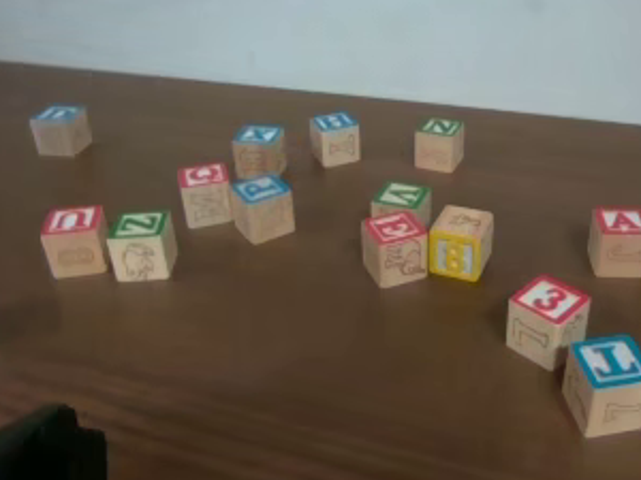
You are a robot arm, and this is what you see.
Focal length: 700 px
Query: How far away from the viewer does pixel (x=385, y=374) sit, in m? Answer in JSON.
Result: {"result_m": 0.348}
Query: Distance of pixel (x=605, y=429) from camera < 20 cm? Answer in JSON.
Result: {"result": false}
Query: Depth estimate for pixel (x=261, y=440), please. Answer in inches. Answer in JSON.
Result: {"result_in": 12.7}
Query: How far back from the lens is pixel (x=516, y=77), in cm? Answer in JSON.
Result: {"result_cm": 59.1}
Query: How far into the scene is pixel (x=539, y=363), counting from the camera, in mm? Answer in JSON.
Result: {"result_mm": 340}
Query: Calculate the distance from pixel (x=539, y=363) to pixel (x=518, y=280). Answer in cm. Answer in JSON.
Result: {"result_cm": 7.3}
